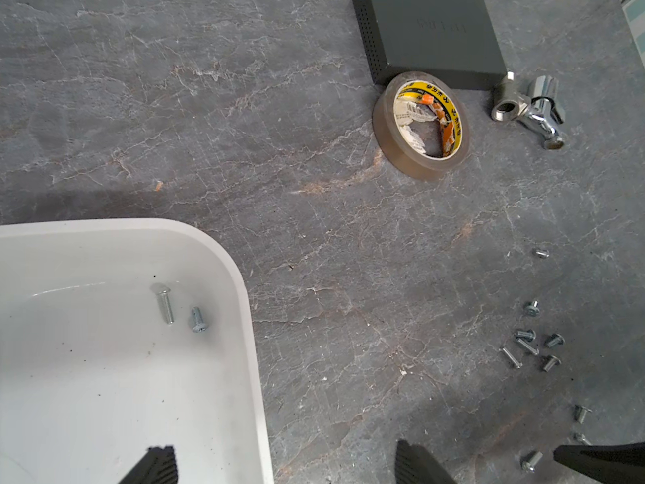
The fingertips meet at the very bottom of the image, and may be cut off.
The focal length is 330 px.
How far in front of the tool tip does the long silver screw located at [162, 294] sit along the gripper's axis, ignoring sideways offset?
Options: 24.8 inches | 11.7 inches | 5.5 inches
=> 5.5 inches
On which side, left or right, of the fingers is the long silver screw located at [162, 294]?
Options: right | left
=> left
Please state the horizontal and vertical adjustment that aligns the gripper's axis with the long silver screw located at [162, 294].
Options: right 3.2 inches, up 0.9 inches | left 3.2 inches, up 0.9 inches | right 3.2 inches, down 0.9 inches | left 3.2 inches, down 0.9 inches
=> left 3.2 inches, down 0.9 inches
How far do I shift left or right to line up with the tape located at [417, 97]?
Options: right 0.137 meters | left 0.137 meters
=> right 0.137 meters
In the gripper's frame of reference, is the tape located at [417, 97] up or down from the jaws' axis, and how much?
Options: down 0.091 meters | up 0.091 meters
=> up 0.091 meters
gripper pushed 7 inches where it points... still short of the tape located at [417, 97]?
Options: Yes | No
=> Yes
